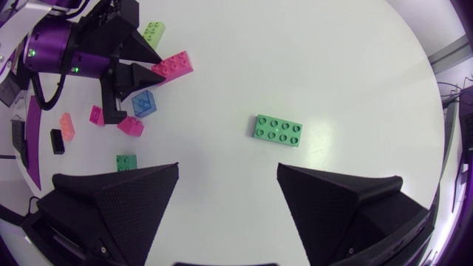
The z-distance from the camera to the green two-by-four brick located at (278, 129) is 215 mm.
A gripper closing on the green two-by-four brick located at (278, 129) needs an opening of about 31 mm.
